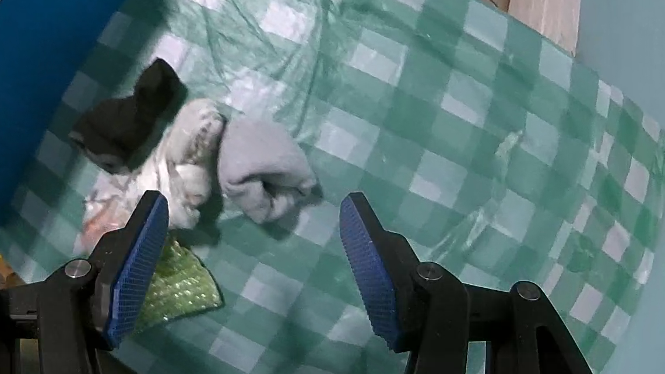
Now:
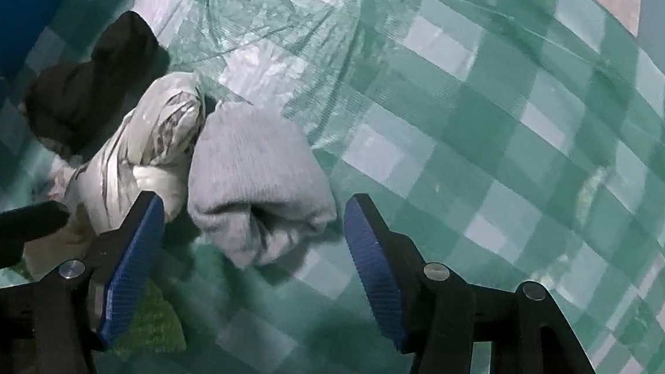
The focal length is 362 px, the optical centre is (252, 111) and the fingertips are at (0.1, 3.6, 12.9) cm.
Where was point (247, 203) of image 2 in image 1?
[260, 174]
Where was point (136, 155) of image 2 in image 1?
[178, 157]
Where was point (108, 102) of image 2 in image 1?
[146, 126]
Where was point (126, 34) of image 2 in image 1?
[158, 75]
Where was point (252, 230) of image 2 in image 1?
[264, 194]
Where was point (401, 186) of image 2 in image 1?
[359, 160]
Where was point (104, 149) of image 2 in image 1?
[153, 156]
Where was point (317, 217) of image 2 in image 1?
[304, 183]
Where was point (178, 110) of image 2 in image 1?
[208, 123]
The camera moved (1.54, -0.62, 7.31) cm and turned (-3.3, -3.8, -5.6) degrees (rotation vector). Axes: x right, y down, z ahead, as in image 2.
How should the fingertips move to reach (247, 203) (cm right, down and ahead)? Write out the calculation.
Same point in image 1: (260, 174)
Lens distortion: small
With the camera's turn undone = (260, 174) rotated by (3.3, 3.8, 5.6) degrees = (279, 155)
Parallax in y = 155 − 203 = -48 px
Pixels from centre = 155 − 111 = 44 px
Depth = (focal length × move down − pixels from centre × move ahead) ÷ parallax = (362 × (-0.62) − 44 × 7.31) ÷ (-48) = (-224.44 − 321.64) ÷ (-48) = -546.08 ÷ (-48) = 11.4 cm
Right of the camera = (x − centre x) × depth ÷ focal length = (247 − 252) × 11.4 ÷ 362 = -0.2 cm
Down from the camera = (y − centre y) × depth ÷ focal length = (203 − 111) × 11.4 ÷ 362 = 2.9 cm
From the fingertips = (right, down, depth) − fingertips = (-0.2, 2.9, 11.4) − (0.1, 3.6, 12.9) = (-0.3, -0.7, -1.5) cm
Between the fingers? maybe
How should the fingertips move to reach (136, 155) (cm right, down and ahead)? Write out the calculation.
Same point in image 1: (178, 157)
Lens distortion: small
With the camera's turn undone = (178, 157) rotated by (3.3, 3.8, 5.6) degrees = (200, 129)
Parallax in x = 200 − 136 = 64 px
Pixels from centre = 200 − 252 = -52 px
Depth = (focal length × move right − pixels from centre × move ahead) ÷ parallax = (362 × 1.54 − (-52) × 7.31) ÷ 64 = (557.48 − (-380.12)) ÷ 64 = 937.6 ÷ 64 = 14.7 cm
Right of the camera ≈ -4.9 cm
Down from the camera ≈ 1.8 cm
From the fingertips = (right, down, depth) − fingertips = (-4.9, 1.8, 14.7) − (0.1, 3.6, 12.9) = (-5.0, -1.8, 1.8) cm
Between the fingers? no
